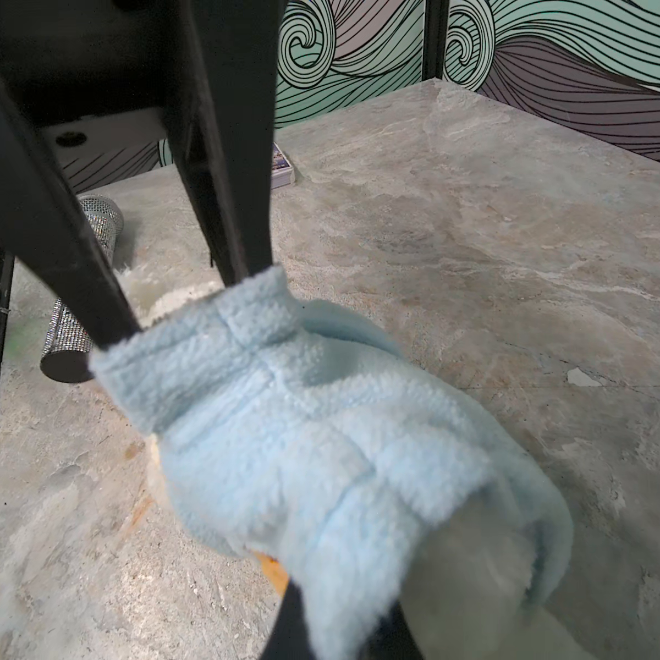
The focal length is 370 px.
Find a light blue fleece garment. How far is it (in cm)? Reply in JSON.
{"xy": [328, 452], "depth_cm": 6.4}
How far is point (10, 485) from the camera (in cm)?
25.7
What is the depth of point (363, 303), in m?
0.336
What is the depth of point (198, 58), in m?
0.068
